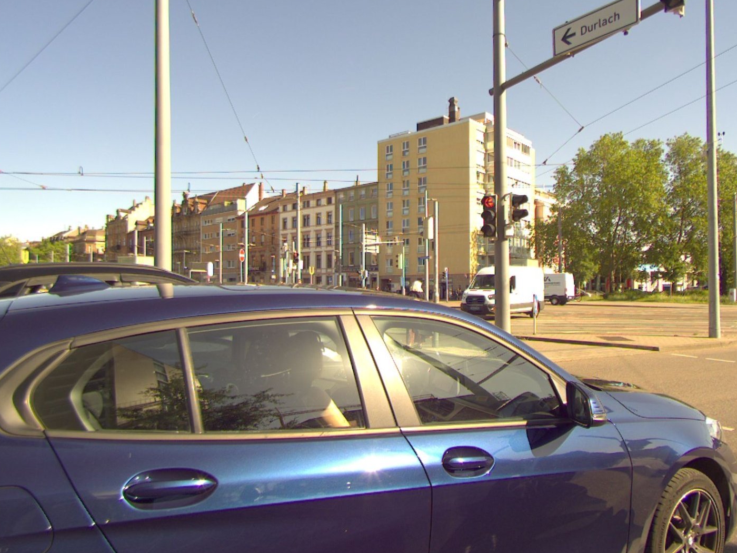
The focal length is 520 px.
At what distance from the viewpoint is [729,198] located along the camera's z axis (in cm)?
5146

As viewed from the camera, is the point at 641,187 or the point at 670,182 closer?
the point at 641,187

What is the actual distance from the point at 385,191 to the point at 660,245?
36.7 meters

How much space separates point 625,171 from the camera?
58405 millimetres

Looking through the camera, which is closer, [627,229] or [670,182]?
[670,182]

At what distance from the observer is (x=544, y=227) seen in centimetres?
6684

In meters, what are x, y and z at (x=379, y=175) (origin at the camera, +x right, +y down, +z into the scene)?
(1.70, -14.48, 77.85)

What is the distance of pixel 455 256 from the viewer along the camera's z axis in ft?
227

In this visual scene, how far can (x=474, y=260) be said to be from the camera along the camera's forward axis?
69317 millimetres

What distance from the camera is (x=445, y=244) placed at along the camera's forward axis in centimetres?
7014

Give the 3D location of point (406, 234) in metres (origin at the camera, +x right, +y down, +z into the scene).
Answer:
(5.50, -5.84, 74.50)

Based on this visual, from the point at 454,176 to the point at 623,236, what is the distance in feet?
73.9

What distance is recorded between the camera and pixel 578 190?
69.8 meters

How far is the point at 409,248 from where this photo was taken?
74052 mm

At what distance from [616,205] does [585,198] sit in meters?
3.63

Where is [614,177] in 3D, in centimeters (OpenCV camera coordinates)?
(2718, -1049, 5801)

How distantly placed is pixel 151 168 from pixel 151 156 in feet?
0.81

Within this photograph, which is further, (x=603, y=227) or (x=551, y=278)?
(x=603, y=227)

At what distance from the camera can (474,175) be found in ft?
228

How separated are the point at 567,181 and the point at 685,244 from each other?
1861 centimetres

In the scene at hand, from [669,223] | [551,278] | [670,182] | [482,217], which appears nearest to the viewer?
[482,217]

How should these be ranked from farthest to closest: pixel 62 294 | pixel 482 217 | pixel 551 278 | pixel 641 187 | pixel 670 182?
1. pixel 670 182
2. pixel 641 187
3. pixel 551 278
4. pixel 482 217
5. pixel 62 294

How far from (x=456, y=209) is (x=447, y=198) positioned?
221 centimetres
